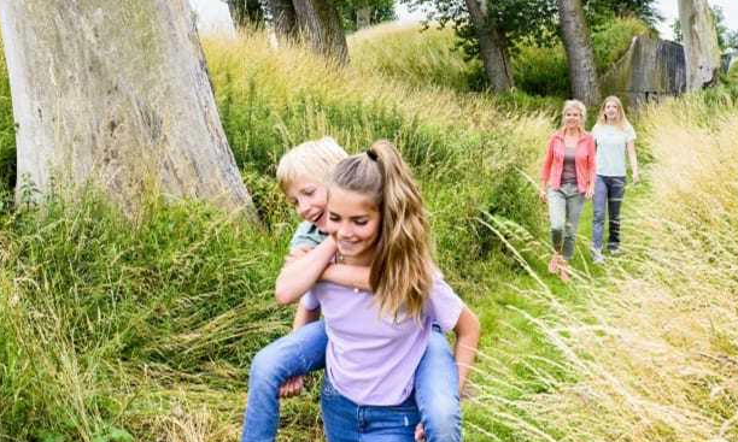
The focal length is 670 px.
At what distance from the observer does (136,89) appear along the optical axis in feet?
13.9

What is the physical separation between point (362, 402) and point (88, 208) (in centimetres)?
236

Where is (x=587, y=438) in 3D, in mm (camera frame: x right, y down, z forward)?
(902, 898, 2753)

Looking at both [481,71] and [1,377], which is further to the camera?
[481,71]

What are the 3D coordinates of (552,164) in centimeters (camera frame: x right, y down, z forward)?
(185, -57, 663)

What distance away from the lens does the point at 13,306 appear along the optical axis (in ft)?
8.73

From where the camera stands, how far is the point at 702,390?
2518 mm

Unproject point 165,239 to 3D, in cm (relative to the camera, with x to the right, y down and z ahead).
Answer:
(-118, 10, 390)

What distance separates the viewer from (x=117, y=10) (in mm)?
4126

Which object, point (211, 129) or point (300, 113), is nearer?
point (211, 129)

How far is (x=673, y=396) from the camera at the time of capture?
2.36 m

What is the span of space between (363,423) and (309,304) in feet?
1.56

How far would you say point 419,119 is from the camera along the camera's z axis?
787 cm

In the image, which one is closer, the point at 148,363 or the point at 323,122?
the point at 148,363

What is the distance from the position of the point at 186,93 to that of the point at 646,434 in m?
3.46

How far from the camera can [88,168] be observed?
13.6 ft

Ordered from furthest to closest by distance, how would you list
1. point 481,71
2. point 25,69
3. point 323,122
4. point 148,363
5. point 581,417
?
point 481,71, point 323,122, point 25,69, point 148,363, point 581,417

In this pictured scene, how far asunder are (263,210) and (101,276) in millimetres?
1816

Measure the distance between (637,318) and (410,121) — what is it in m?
5.08

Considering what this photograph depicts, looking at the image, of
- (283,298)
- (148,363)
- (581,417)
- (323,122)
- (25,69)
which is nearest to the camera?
(283,298)

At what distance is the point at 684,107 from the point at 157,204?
1152 cm

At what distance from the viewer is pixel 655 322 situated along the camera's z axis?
2.97 meters

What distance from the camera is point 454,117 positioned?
966 cm
